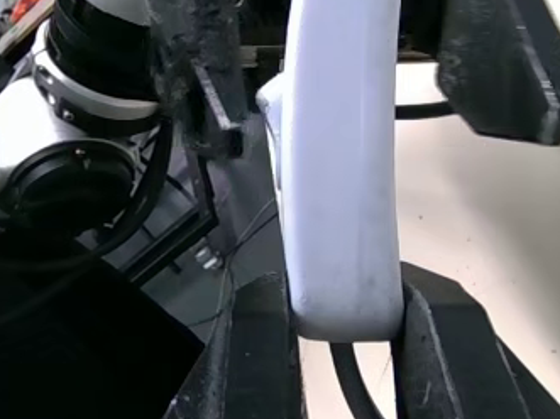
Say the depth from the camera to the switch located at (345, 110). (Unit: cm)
Depth: 8.4 centimetres.

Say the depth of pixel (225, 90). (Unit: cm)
Depth: 12.1 centimetres.

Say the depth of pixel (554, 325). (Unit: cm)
Depth: 22.8 centimetres.

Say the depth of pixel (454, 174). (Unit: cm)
Depth: 30.6 centimetres.

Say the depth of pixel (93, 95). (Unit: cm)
Depth: 29.8 centimetres.

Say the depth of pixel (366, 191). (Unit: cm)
Depth: 8.3 centimetres.

